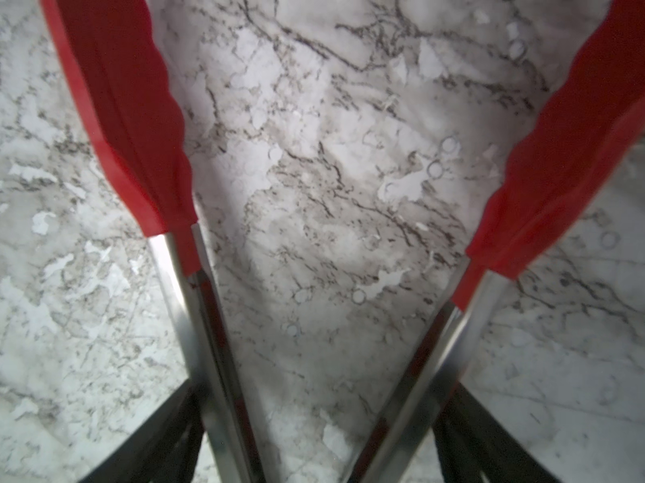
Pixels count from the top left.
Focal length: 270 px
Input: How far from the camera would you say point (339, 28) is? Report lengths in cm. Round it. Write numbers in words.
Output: eight centimetres
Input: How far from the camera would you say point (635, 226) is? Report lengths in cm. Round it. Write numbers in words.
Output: nine centimetres
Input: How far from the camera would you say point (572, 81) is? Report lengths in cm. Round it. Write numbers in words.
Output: eight centimetres
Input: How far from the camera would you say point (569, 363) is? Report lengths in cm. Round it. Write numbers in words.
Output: nine centimetres
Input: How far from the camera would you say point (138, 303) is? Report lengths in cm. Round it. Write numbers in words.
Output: ten centimetres
